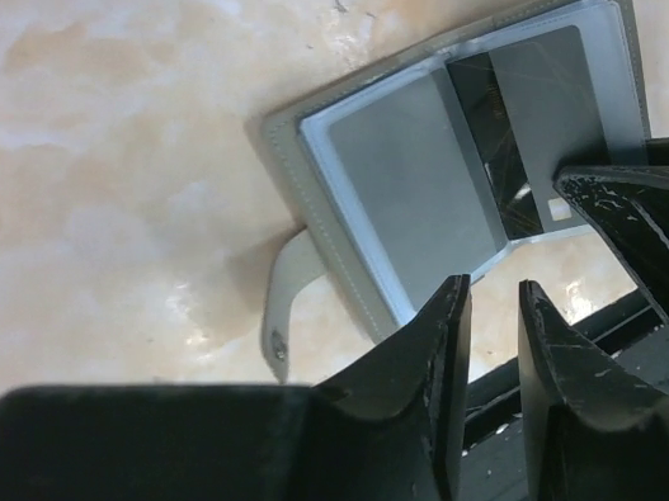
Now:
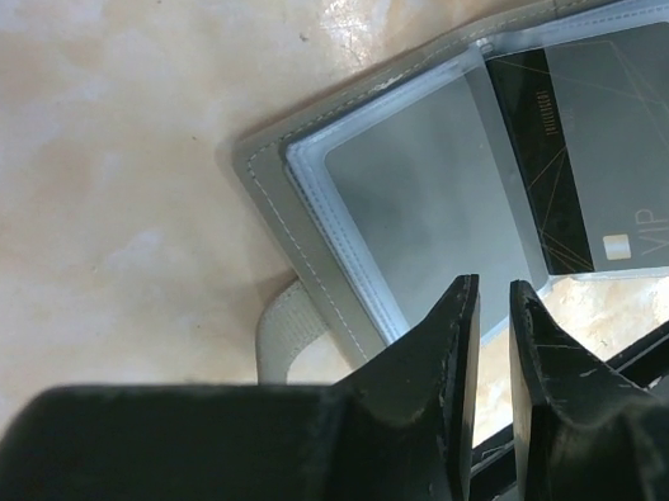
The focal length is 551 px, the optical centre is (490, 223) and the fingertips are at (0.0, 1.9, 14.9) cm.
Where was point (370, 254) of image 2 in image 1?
[364, 210]
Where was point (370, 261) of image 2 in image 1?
[364, 216]
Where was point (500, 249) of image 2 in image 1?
[466, 212]
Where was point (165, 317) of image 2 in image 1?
[207, 248]
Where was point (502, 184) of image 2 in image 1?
[463, 158]
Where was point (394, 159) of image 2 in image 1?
[380, 135]
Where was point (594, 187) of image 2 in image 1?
[535, 159]
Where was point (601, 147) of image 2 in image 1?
[537, 124]
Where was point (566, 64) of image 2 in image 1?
[505, 61]
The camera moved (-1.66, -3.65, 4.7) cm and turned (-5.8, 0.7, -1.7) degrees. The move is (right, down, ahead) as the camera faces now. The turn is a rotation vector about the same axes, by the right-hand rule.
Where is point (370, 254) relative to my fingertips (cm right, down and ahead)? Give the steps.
Same point in image 1: (364, 210)
Lens distortion: small
With the camera's turn undone = (364, 210) rotated by (5.8, -0.7, 1.7) degrees = (357, 150)
Shift in y = 150 − 254 = -104 px
Pixels from centre = 150 − 223 = -73 px
Depth = (focal length × move down − pixels from centre × move ahead) / shift = (551 × (-3.65) − (-73) × 4.7) / (-104) = (-2011.15 − (-343.1)) / (-104) = -1668.05 / (-104) = 16.0 cm
Right of the camera = (x − centre x) × depth / focal length = (370 − 490) × 16.0 / 551 = -3.5 cm
Down from the camera = (y − centre y) × depth / focal length = (254 − 223) × 16.0 / 551 = 0.9 cm
Offset = (right, down, depth) − fingertips = (-3.5, 0.9, 16.0) − (0.0, 1.9, 14.9) = (-3.5, -1.0, 1.1) cm
Between the fingers? no
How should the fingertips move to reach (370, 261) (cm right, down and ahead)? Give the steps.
Same point in image 1: (364, 216)
Lens distortion: small
With the camera's turn undone = (364, 216) rotated by (5.8, -0.7, 1.7) degrees = (357, 156)
Shift in y = 156 − 261 = -105 px
Pixels from centre = 156 − 223 = -67 px
Depth = (focal length × move down − pixels from centre × move ahead) / shift = (551 × (-3.65) − (-67) × 4.7) / (-105) = (-2011.15 − (-314.9)) / (-105) = -1696.25 / (-105) = 16.2 cm
Right of the camera = (x − centre x) × depth / focal length = (370 − 490) × 16.2 / 551 = -3.5 cm
Down from the camera = (y − centre y) × depth / focal length = (261 − 223) × 16.2 / 551 = 1.1 cm
Offset = (right, down, depth) − fingertips = (-3.5, 1.1, 16.2) − (0.0, 1.9, 14.9) = (-3.5, -0.8, 1.3) cm
Between the fingers? maybe
